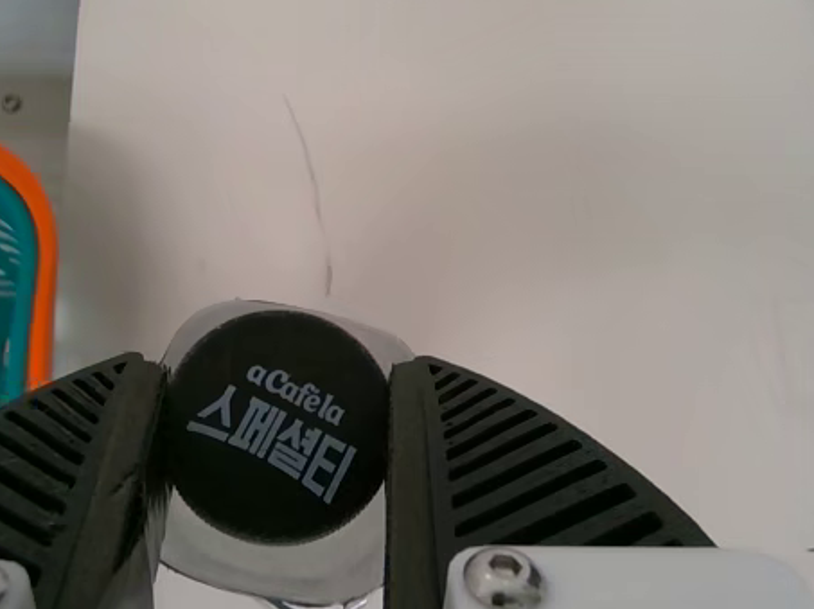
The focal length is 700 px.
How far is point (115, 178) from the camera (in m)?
0.340
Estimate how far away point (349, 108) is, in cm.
35.9
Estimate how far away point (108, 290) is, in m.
0.328
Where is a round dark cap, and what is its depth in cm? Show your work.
Location: (279, 396)
Opposite edges: (275, 311), (275, 543)
Size in pixels = 543 − 311 = 232 px
Actual size ≈ 3.7 cm
Distance = focal length × actual size ÷ size in pixels = 700 × 3.7 ÷ 232 = 11.2 cm
